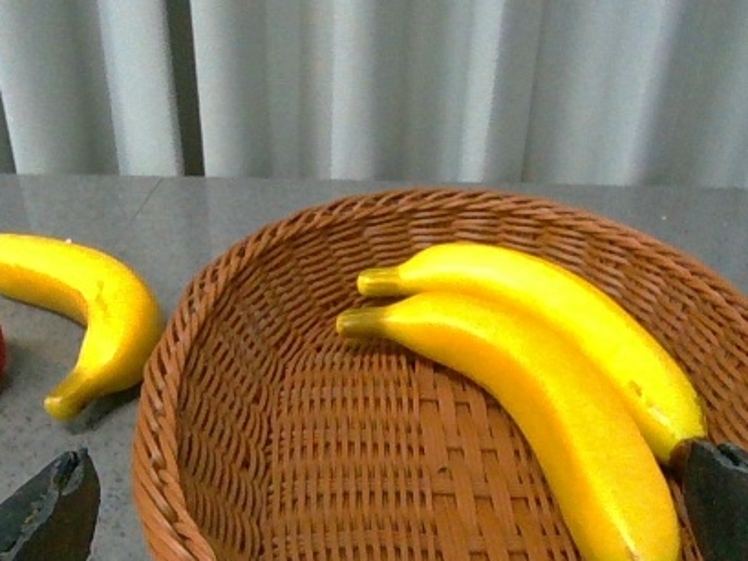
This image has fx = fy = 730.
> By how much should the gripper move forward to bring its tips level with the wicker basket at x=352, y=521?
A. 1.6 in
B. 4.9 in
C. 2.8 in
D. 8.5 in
B.
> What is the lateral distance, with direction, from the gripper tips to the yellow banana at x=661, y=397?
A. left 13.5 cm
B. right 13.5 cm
B.
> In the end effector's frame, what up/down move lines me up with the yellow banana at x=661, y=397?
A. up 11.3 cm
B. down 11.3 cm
B.
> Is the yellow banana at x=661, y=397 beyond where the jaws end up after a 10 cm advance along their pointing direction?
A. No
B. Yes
B.
